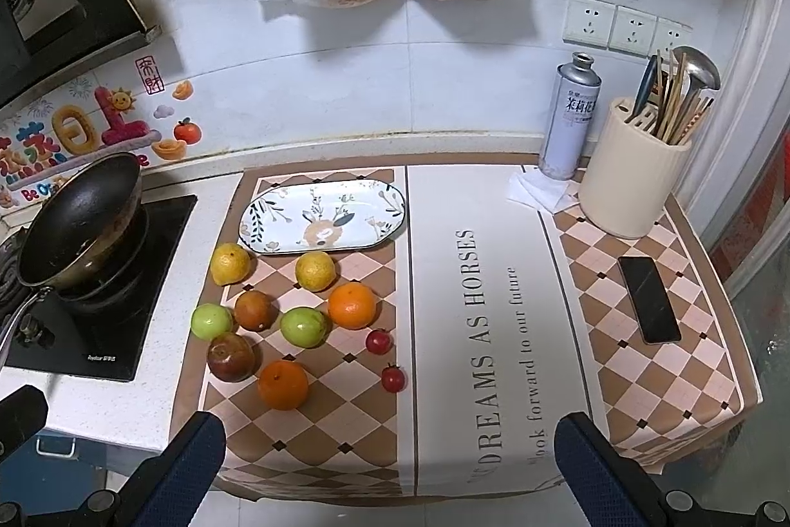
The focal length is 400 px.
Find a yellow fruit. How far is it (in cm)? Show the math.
Position in the image: (315, 268)
Opposite edges: (296, 278), (334, 264)
Span in pixels = √((334 − 296)² + (278 − 264)²) = 40 px
Physical span ≈ 5.6 cm
Distance from the camera = focal length × physical span ÷ span in pixels = 400 × 5.6 ÷ 40 = 56.0 cm
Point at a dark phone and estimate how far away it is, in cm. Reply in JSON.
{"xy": [655, 312], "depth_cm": 50.8}
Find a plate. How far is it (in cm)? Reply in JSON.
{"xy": [340, 213], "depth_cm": 65.2}
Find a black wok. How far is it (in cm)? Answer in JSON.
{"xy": [86, 219], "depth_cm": 62.3}
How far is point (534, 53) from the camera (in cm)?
55.2
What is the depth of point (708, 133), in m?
0.544
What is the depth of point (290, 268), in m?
0.603
